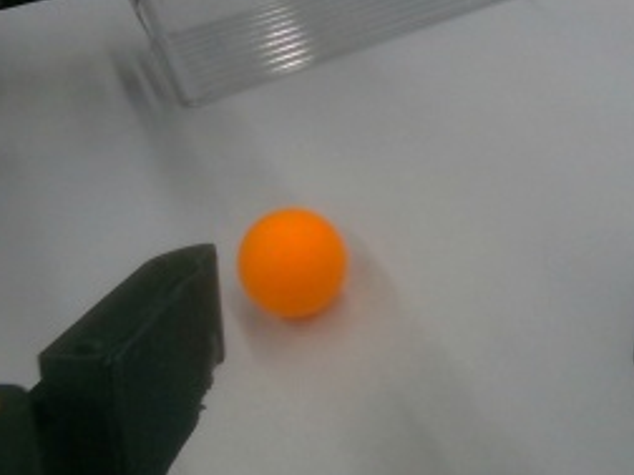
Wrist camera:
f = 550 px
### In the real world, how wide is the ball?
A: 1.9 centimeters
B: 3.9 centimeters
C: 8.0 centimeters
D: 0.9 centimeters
B

